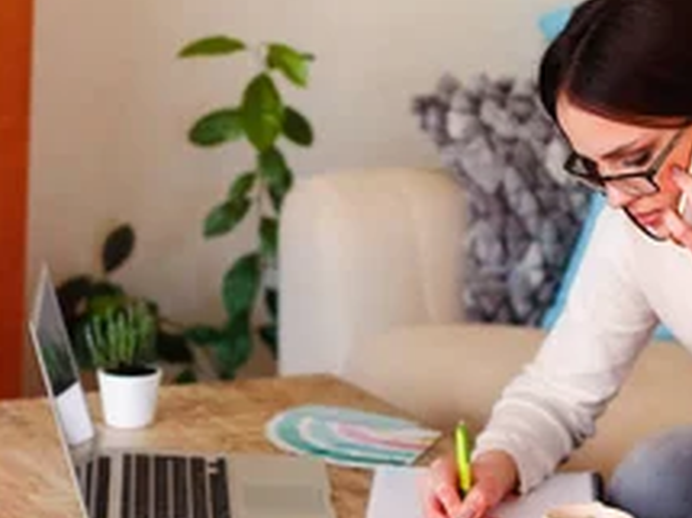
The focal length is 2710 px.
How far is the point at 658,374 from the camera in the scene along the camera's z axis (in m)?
3.35

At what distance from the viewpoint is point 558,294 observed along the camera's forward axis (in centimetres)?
362

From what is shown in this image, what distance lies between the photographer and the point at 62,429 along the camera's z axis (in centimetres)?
254

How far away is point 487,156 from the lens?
3.64 m

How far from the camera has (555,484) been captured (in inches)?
104

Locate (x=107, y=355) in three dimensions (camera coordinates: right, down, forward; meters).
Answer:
(-0.33, 0.13, 3.74)

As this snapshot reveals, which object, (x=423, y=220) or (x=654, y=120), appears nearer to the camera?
(x=654, y=120)

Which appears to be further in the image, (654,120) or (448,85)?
(448,85)

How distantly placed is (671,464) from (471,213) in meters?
0.96

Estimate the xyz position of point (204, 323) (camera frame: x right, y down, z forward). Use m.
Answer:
(-0.22, 0.10, 4.15)

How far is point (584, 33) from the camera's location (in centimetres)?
234

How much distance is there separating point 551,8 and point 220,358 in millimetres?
816

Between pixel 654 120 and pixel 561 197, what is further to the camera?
pixel 561 197

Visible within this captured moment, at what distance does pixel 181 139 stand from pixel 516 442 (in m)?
1.55

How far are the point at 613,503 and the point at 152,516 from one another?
21.3 inches

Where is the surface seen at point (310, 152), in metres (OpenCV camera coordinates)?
(-0.05, -0.16, 4.16)

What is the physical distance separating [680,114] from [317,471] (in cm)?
55

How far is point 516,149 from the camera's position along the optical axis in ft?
12.0

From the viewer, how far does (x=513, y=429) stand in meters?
2.65

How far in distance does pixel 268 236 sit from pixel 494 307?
44cm

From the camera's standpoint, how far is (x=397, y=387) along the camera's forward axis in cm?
336
